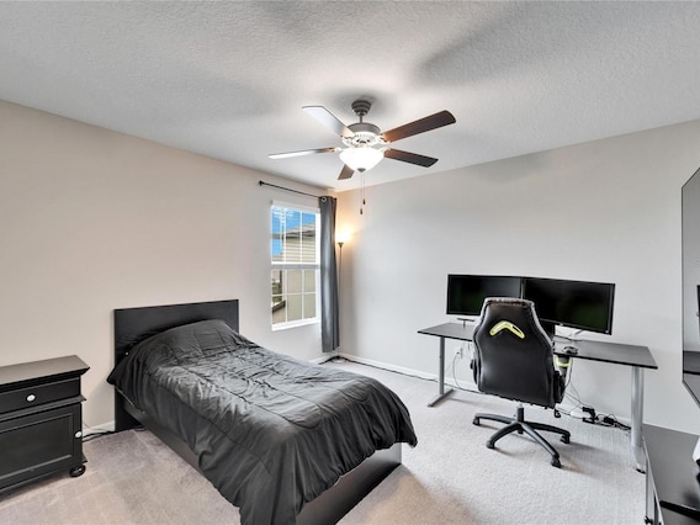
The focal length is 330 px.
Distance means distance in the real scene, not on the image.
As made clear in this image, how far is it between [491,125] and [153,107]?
2.61 metres

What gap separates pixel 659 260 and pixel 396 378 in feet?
9.17

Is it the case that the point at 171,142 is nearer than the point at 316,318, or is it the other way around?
the point at 171,142

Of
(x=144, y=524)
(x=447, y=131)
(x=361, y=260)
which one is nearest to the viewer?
(x=144, y=524)

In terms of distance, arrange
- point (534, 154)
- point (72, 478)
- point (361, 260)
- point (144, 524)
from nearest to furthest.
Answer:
point (144, 524)
point (72, 478)
point (534, 154)
point (361, 260)

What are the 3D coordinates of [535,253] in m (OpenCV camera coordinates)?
(1.88, -0.09, 3.42)

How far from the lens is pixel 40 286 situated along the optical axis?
7.95 feet

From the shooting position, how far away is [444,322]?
3983 millimetres

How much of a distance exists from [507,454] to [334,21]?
2.99 metres

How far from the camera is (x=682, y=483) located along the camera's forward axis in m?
1.22

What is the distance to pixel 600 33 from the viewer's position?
66.1 inches

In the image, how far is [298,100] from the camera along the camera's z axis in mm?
2301

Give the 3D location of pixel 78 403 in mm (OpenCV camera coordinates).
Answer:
(-1821, 946, 2193)

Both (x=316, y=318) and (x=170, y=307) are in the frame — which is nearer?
(x=170, y=307)

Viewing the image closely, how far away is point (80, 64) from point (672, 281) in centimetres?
445

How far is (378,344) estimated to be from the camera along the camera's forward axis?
4594mm

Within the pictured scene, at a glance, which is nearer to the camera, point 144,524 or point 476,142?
point 144,524

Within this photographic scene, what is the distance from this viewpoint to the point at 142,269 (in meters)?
2.97

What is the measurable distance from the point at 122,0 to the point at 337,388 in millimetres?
2230

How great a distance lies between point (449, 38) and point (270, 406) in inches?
85.7

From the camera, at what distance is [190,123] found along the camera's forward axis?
8.78ft

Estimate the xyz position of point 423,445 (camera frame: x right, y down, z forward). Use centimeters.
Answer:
(57, 144, 262)

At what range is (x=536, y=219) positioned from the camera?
3407 millimetres
